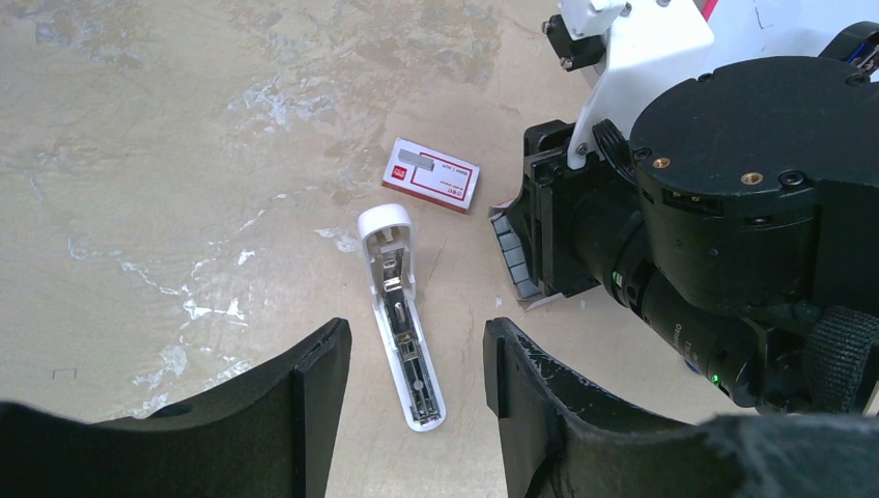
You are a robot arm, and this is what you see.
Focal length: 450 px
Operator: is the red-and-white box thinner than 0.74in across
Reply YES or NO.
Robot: NO
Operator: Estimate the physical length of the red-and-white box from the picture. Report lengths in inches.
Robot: 2.7in
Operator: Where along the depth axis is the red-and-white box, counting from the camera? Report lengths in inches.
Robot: 13.3in
